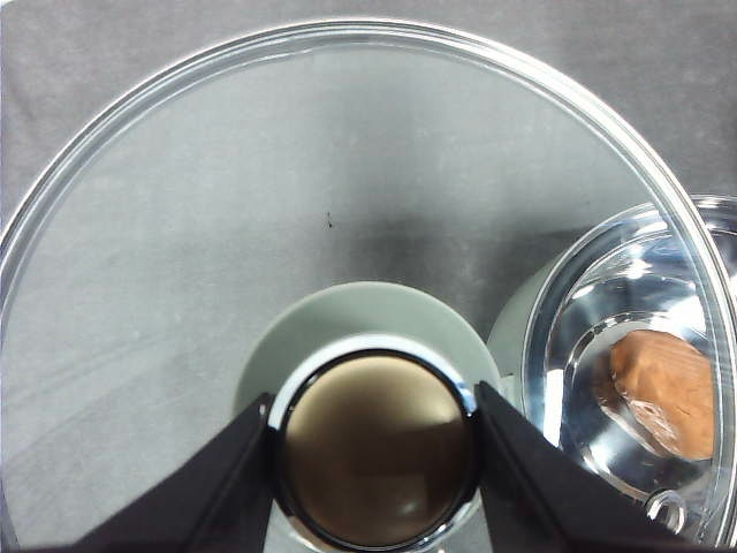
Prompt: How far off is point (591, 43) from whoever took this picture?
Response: about 0.532m

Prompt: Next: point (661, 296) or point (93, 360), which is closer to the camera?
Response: point (661, 296)

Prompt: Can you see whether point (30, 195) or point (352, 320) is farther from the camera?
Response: point (30, 195)

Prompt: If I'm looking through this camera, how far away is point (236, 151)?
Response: about 0.506m

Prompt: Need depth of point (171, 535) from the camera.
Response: about 0.071m

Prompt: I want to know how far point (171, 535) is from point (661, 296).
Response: about 0.378m

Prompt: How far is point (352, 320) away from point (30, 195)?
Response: about 0.104m

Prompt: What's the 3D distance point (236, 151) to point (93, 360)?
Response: about 0.226m

